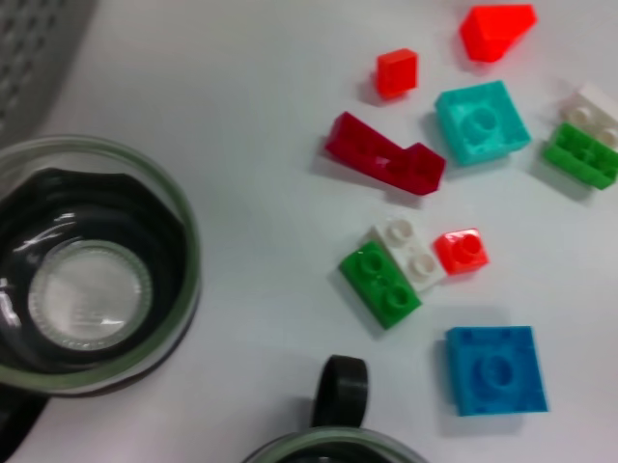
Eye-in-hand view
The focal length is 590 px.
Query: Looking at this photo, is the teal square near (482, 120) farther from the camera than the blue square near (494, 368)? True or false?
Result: true
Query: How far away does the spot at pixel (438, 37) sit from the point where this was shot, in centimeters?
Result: 27.8 centimeters
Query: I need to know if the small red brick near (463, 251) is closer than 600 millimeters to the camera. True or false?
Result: true
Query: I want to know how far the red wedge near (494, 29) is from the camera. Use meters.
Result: 0.268 meters
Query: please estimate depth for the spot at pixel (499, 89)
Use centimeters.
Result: 26.1 centimeters
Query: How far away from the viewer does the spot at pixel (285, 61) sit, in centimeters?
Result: 25.8 centimeters
